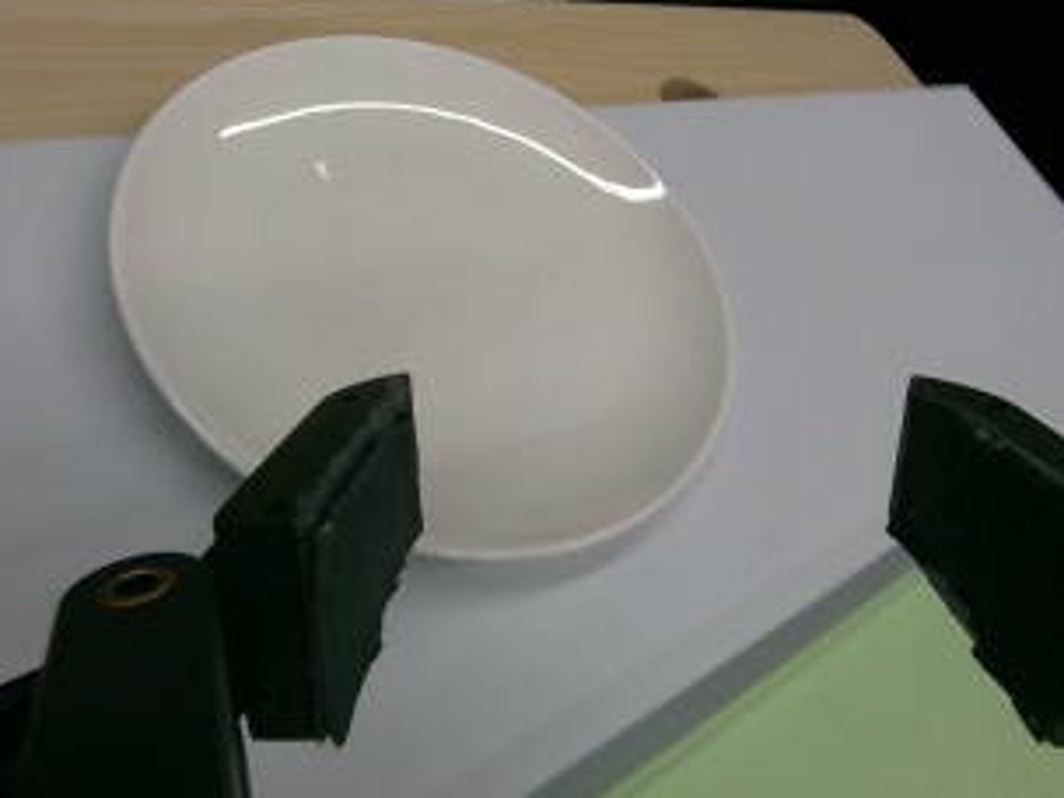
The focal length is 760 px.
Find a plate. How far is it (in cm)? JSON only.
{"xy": [428, 292], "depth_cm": 26.0}
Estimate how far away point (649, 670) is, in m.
0.23
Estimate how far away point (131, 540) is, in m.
0.19
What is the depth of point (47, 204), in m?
0.22
